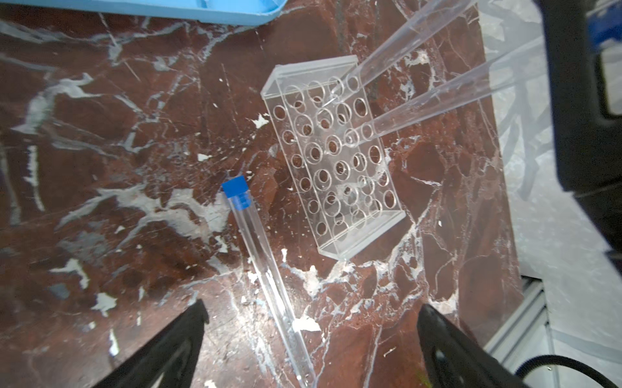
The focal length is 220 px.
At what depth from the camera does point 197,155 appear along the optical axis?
0.148m

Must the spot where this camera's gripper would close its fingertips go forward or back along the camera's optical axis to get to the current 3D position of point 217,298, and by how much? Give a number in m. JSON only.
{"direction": "forward", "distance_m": 0.055}

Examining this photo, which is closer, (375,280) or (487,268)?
(375,280)

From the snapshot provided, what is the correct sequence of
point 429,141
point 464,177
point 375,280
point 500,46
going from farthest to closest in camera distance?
1. point 500,46
2. point 464,177
3. point 429,141
4. point 375,280

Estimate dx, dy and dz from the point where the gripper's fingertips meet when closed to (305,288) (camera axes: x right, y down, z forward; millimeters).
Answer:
(-3, 23, 86)

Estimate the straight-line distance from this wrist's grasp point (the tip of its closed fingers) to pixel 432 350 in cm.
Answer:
4.9

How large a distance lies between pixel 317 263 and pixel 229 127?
0.124 m

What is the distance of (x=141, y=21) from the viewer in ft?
0.449

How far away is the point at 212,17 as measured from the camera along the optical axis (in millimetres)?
149

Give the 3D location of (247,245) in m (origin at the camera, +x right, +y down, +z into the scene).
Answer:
(-0.046, 0.036, 0.160)

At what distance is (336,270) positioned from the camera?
0.196m

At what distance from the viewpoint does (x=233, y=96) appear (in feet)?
0.530

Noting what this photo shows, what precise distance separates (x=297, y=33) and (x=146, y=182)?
164 millimetres

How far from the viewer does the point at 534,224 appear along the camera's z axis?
0.407 m

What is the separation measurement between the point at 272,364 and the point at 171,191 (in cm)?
13.8

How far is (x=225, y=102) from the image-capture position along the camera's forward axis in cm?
15.9

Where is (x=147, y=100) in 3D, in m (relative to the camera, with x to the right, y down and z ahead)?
(-0.102, -0.054, 0.137)

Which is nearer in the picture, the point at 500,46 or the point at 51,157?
the point at 51,157

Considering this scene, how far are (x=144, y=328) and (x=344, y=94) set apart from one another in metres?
0.213

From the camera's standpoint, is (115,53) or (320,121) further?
(320,121)

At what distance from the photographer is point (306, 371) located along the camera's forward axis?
0.579 feet

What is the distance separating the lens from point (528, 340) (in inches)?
14.63

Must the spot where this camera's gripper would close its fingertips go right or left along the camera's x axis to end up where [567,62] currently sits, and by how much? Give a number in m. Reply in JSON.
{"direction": "right", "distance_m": 0.090}

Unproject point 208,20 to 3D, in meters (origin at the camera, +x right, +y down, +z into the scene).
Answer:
(-0.070, -0.112, 0.151)

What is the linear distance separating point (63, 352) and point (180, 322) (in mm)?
92

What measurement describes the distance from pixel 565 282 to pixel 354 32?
21.02 inches

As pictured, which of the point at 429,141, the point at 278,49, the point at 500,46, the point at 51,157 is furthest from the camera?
the point at 500,46
